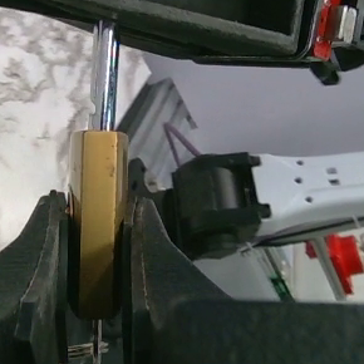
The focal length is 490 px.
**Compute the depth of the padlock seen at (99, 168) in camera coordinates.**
Seen from the camera, the padlock seen at (99, 168) lies at a depth of 11.6 cm.

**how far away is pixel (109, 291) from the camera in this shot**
The camera's distance to pixel (109, 291) comes out to 11.6 cm.

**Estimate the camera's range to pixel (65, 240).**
The camera's distance to pixel (65, 240) comes out to 11.1 cm.

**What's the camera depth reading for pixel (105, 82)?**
Pixel (105, 82) sits 12.1 cm from the camera.

